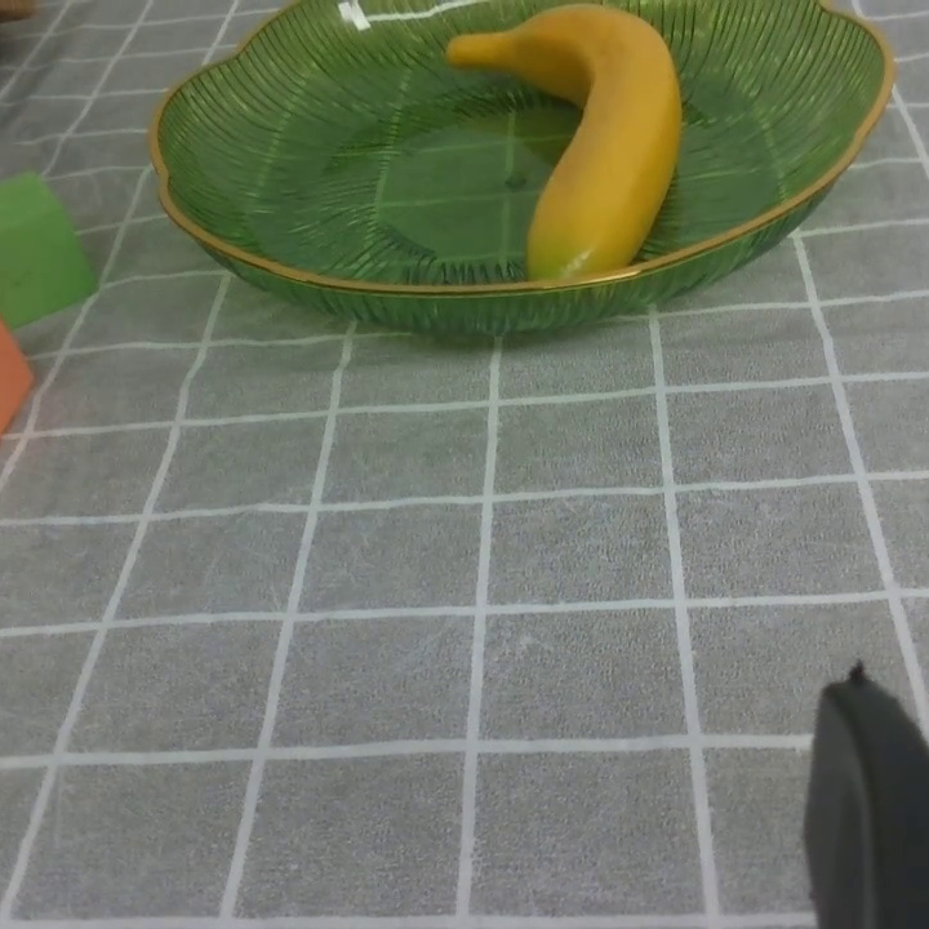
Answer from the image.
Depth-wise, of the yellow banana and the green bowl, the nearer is the yellow banana.
